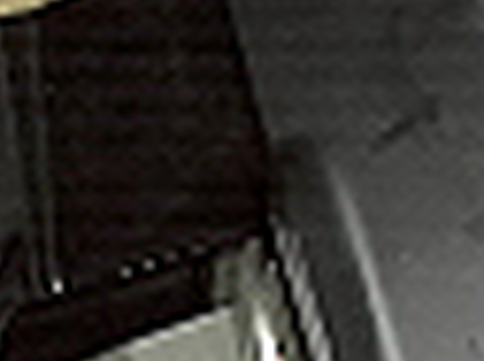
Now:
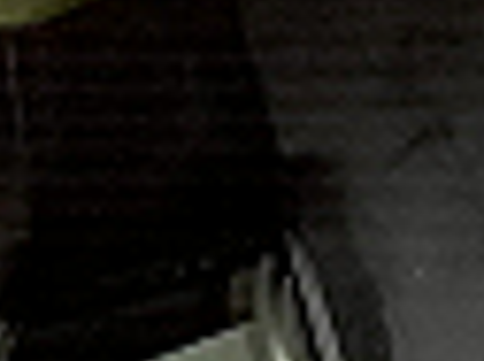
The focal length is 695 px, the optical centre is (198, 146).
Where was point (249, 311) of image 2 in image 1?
[234, 294]
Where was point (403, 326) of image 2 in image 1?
[387, 308]
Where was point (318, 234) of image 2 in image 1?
[304, 218]
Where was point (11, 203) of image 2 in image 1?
out of view
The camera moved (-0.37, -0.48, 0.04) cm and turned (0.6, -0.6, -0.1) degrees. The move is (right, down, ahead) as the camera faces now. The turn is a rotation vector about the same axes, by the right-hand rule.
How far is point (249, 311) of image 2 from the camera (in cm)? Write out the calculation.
Match in image 1: (234, 294)
Lens distortion: small
Corrected for the turn = (234, 294) rotated by (-0.6, 0.6, 0.1) degrees = (241, 302)
Disparity in y = 302 − 311 = -9 px, too small to triangulate
Estimated depth ≈ 34.5 cm
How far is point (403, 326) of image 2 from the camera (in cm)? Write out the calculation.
Match in image 1: (387, 308)
Lens distortion: small
Corrected for the turn = (387, 308) rotated by (-0.6, 0.6, 0.1) degrees = (395, 317)
Disparity in y = 317 − 326 = -9 px, too small to triangulate
Estimated depth ≈ 38.7 cm
